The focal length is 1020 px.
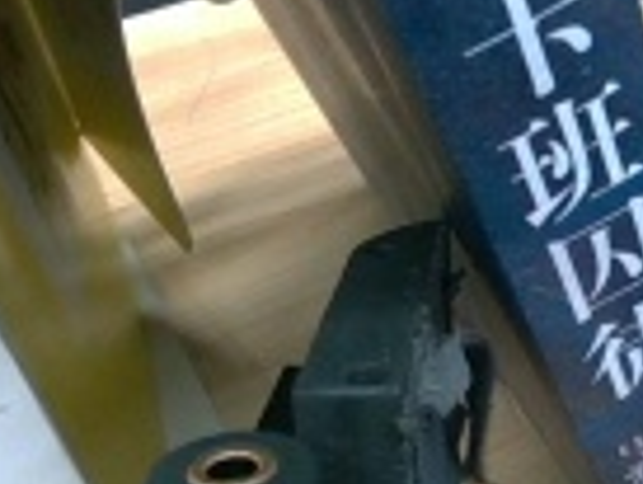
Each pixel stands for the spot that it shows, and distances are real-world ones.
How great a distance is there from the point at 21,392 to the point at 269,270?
0.129m

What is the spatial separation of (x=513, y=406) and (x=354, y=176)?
3.69 inches

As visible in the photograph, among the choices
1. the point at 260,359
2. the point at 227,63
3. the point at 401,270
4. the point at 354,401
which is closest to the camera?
the point at 354,401

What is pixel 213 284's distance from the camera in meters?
0.237

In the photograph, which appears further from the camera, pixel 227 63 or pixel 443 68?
pixel 227 63

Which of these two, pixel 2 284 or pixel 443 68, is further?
pixel 2 284

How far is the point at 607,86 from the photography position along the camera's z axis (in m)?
0.082

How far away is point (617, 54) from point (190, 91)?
9.61 inches

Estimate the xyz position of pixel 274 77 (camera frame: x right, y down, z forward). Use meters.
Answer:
(-0.012, -0.048, 0.314)

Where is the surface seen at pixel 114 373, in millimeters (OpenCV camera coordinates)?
(-30, 20, 163)

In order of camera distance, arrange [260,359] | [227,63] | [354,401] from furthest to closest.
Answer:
[227,63]
[260,359]
[354,401]

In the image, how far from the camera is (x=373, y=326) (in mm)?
89

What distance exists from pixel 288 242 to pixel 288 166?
3.3 centimetres

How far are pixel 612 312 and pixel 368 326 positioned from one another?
0.023 m

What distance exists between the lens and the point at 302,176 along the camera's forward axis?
0.267 meters

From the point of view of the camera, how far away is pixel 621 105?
0.083 meters

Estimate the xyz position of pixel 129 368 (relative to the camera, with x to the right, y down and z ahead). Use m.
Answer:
(-0.031, 0.022, 0.179)

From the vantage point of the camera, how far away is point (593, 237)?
0.089 metres

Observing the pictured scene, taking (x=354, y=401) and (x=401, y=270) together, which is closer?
(x=354, y=401)

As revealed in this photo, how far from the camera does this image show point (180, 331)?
22.5 cm

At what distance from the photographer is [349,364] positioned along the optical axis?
83 millimetres

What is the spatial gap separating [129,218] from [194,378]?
0.065 m

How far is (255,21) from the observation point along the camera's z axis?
1.144ft
